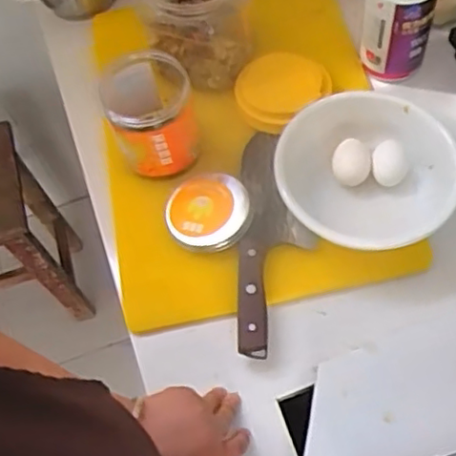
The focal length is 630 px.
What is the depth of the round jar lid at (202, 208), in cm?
69.8
